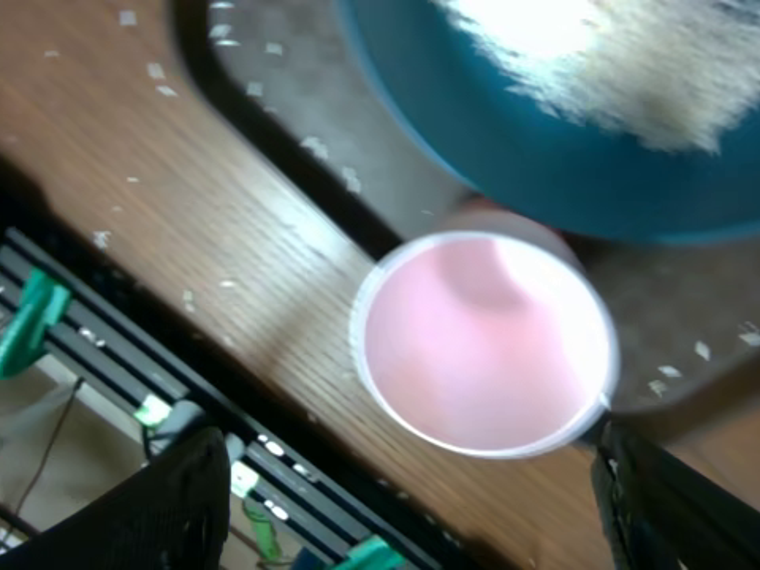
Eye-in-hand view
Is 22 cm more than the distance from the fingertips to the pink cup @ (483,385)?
Yes
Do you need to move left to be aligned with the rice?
No
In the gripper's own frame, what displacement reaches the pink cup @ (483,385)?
2.7 cm right; 3.6 cm down; 7.6 cm forward
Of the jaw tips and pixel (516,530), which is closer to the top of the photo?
The jaw tips
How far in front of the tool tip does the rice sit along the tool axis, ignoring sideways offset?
12.8 cm
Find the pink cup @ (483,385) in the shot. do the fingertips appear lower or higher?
Lower
